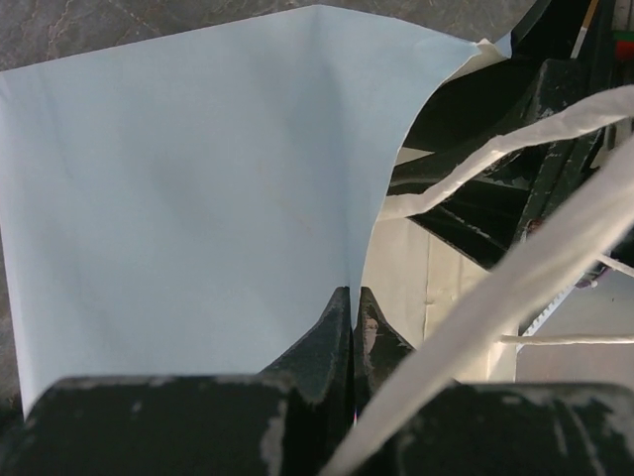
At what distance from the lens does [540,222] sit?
0.144 m

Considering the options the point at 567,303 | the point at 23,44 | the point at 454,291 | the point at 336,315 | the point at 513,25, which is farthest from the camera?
the point at 567,303

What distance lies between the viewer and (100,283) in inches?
12.51

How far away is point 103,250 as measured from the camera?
1.037ft

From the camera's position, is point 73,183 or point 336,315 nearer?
point 336,315

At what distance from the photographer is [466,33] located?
43.0 cm

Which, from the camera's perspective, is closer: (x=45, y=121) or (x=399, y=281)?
(x=399, y=281)

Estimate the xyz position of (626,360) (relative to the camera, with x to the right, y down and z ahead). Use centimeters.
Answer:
(47.5, 18.8, 60.8)

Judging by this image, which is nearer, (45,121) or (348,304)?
(348,304)

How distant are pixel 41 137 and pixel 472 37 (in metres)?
0.396

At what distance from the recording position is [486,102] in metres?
0.171

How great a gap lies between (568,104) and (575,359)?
22.44 inches

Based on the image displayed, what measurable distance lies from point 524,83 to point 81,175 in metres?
0.286

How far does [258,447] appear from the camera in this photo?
3.1 centimetres

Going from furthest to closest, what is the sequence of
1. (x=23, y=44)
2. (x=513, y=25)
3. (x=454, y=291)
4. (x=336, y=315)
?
(x=513, y=25) → (x=23, y=44) → (x=454, y=291) → (x=336, y=315)

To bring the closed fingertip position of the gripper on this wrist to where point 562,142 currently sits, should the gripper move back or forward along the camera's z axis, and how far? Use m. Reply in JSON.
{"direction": "back", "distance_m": 0.033}

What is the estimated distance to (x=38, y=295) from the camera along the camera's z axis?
0.318 meters

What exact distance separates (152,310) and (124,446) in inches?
12.15

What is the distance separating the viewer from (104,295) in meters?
0.318

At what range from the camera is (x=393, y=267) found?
10.59 inches

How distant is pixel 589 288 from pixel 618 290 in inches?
2.63

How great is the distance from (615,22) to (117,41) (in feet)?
1.046

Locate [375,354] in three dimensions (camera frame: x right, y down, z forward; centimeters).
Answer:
(1.2, 2.3, 8.5)

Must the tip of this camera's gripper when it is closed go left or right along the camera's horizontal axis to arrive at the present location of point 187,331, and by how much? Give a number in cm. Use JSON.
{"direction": "left", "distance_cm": 10.5}

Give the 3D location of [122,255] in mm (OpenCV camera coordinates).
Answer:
(-136, 12, 316)

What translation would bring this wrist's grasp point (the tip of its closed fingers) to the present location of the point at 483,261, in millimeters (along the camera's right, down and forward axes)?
(60, -9, 31)

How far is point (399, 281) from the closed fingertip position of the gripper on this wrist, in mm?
127
